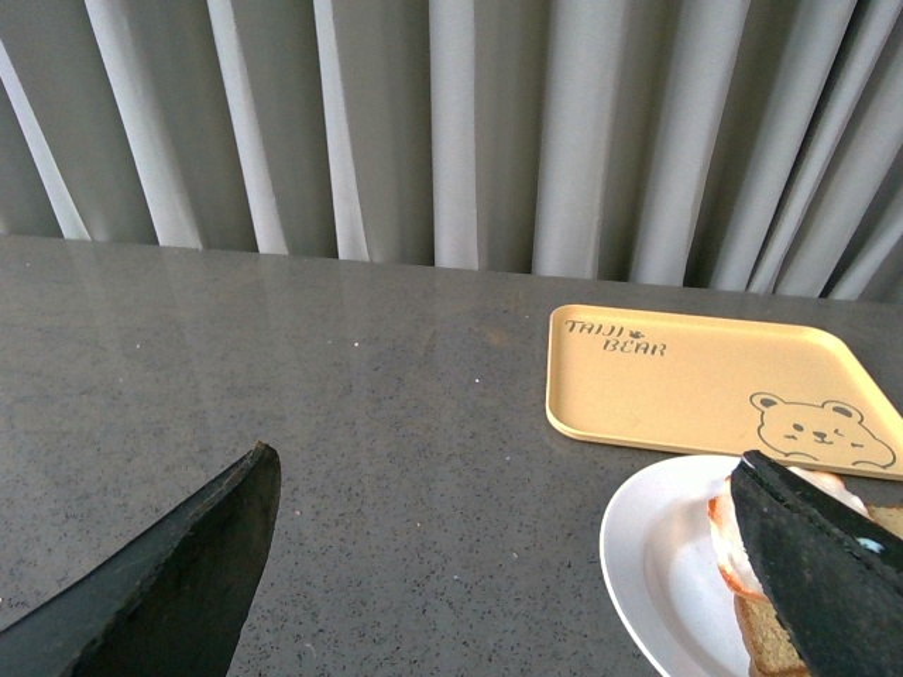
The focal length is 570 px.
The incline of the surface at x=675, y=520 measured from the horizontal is 37 deg.
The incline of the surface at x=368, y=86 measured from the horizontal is 88 deg.
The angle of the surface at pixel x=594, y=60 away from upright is 6 deg.
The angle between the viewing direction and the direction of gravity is 59 deg.
